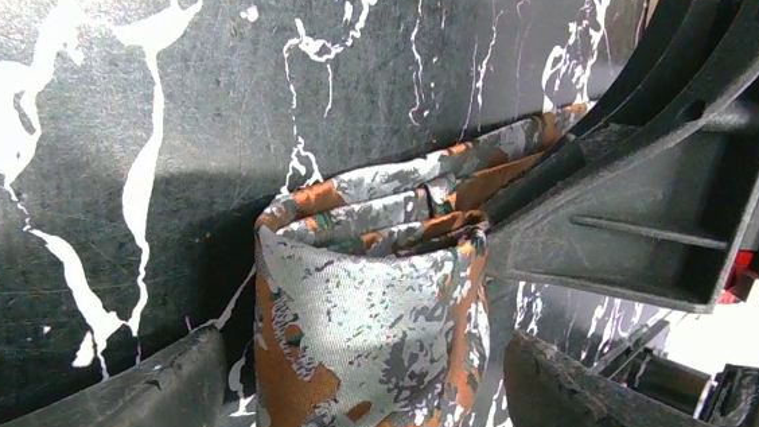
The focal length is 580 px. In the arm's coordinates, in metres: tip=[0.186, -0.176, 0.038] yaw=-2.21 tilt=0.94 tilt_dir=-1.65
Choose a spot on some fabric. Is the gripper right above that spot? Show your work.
Fabric: pixel (370, 243)
Where the gripper would land: (361, 338)
Offset right in the image ~ 0.023 m
Offset up in the image ~ 0.015 m
Image right, in the arm's axes = (cos(yaw), sin(yaw)) = (cos(-2.21), sin(-2.21)) = (-0.597, -0.803)
Image up, in the arm's axes = (-sin(yaw), cos(yaw)) = (0.803, -0.597)
Move = offset right * image right + offset up * image up = 0.023 * (-0.597, -0.803) + 0.015 * (0.803, -0.597) = (-0.002, -0.027) m
Target = tip + move = (0.186, -0.176) + (-0.002, -0.027) = (0.184, -0.203) m
Distance to move = sqrt((-0.002)**2 + (-0.027)**2) = 0.027 m
Lined up (within 0.02 m)? 0.027 >= 0.02, so no
